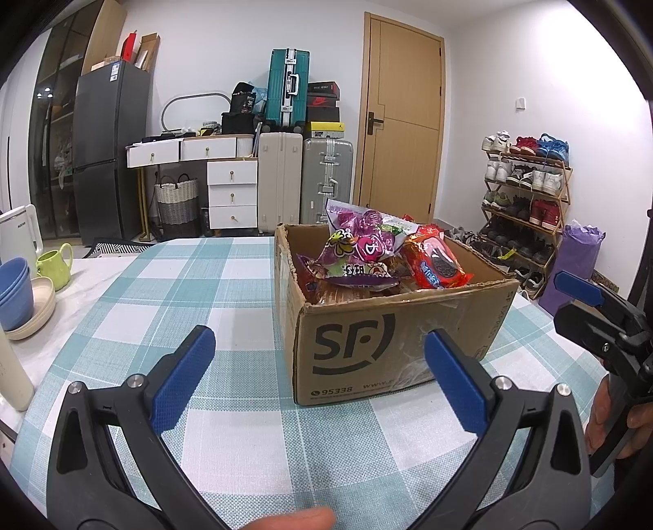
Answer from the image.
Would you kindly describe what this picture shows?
An open box of colourful snack packets sits on a checkered tablecloth between gripper jaws, with suitcases, a door and a shoe rack in the room behind.
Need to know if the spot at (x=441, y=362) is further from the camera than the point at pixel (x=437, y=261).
No.
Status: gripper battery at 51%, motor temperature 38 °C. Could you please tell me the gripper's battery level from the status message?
The gripper battery is at 51%.
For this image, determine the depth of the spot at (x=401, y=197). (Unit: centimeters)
239 centimetres.
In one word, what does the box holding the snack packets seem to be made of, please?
Cardboard
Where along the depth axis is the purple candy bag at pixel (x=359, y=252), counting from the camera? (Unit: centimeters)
20 centimetres.
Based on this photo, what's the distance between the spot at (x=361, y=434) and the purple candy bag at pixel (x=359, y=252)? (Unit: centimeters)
15 centimetres.
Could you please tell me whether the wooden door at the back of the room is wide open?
No, it is closed.
